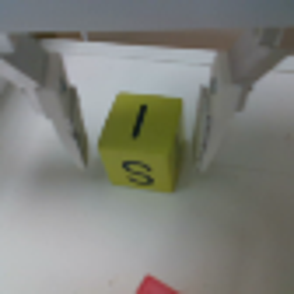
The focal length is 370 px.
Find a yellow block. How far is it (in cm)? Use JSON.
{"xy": [141, 141], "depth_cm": 16.6}
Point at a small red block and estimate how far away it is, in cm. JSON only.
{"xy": [152, 285], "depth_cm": 13.0}
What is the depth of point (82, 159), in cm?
20.3
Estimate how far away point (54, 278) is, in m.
0.171
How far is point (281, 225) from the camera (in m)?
0.174
